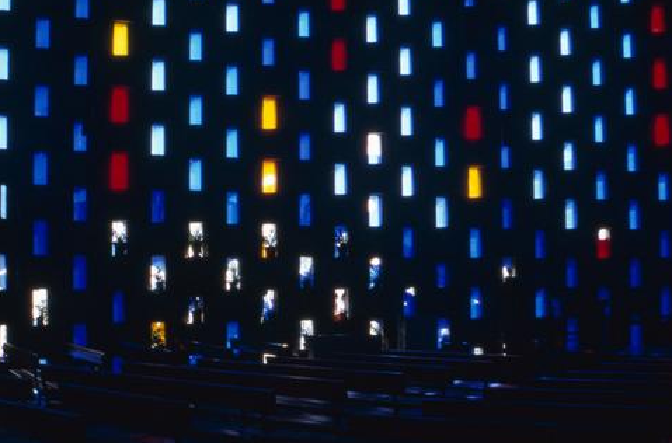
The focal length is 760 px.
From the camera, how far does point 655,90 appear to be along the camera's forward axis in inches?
989

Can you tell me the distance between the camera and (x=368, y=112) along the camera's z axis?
21005mm

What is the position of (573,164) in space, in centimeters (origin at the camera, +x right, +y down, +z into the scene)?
(705, -167, 2377)

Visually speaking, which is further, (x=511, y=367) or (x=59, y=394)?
(x=511, y=367)

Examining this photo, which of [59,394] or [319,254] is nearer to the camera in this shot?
[59,394]

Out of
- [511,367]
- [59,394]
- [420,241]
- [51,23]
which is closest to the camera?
[59,394]

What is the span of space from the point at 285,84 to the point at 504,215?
24.6 ft

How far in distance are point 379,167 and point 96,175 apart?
24.9 ft

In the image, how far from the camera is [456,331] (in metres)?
21.5

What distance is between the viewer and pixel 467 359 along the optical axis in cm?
963

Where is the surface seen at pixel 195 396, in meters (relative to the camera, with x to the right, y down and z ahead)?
(-1.20, 1.50, 6.39)

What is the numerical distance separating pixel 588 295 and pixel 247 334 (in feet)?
34.8

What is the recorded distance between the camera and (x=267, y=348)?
14.0m

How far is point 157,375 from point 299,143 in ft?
42.0

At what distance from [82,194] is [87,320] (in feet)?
9.75

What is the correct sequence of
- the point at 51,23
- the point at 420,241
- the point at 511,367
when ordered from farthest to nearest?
the point at 420,241
the point at 51,23
the point at 511,367

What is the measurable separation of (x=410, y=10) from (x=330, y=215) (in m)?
6.34

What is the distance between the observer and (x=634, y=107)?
81.5ft

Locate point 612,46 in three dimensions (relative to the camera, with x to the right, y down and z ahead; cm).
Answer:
(841, -532, 2465)

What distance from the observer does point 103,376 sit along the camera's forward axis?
7.38 meters

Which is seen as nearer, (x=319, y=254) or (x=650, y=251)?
(x=319, y=254)

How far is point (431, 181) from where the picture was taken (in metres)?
21.7

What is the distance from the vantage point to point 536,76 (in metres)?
23.6
